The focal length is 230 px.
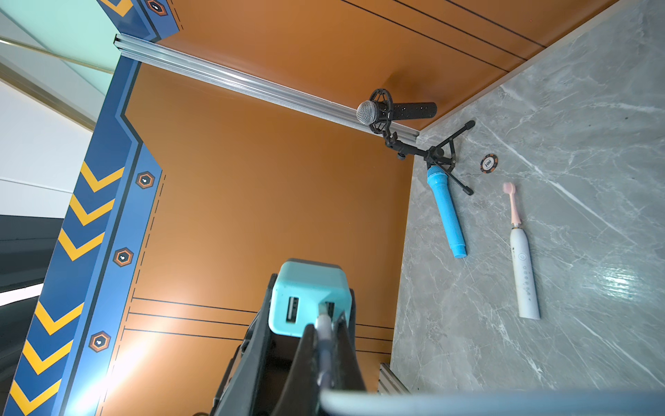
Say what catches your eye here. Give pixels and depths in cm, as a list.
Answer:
- electric toothbrush (523, 267): 38.1 cm

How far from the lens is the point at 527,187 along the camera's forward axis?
0.418 metres

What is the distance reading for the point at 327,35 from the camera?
52.3 centimetres

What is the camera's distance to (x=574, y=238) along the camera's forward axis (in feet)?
1.119

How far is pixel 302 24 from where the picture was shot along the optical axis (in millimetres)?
506

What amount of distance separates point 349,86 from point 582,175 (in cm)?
53.0

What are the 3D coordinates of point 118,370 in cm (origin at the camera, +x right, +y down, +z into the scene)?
(-52.2, 39.5, 58.7)

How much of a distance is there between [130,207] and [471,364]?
874mm

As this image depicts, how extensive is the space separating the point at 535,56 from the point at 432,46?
19.6cm

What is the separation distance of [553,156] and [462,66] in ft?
0.894

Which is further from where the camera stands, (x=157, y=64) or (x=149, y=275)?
(x=157, y=64)

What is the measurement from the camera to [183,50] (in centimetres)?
65.6

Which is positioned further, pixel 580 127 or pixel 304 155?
pixel 304 155

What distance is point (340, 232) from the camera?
30.23 inches

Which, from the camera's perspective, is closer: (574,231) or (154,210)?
(574,231)

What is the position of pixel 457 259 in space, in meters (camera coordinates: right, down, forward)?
(0.306, 0.121, 0.541)

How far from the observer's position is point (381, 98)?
0.622 meters

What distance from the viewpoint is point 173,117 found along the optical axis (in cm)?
67.2
